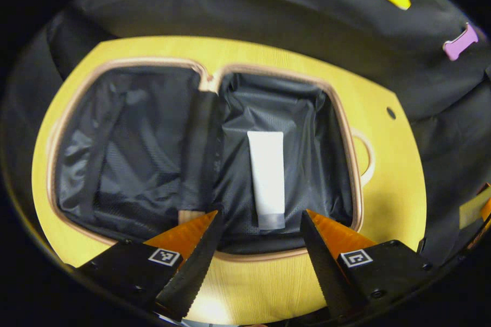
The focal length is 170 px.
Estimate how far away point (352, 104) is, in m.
0.401
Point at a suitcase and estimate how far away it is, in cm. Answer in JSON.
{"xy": [138, 152], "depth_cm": 16.8}
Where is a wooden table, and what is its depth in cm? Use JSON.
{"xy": [387, 184], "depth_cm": 35.2}
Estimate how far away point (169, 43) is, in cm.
29.2
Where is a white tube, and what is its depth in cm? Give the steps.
Location: (267, 176)
Edge pixels: (252, 181), (284, 180)
Apparent size = √((284 − 252)² + (181 − 180)²) = 32 px
Real size ≈ 4.9 cm
Depth = focal length × real size / apparent size = 170 × 4.9 / 32 = 26.0 cm
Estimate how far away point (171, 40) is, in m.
0.296
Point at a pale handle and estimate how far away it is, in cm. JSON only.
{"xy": [367, 157], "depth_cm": 35.4}
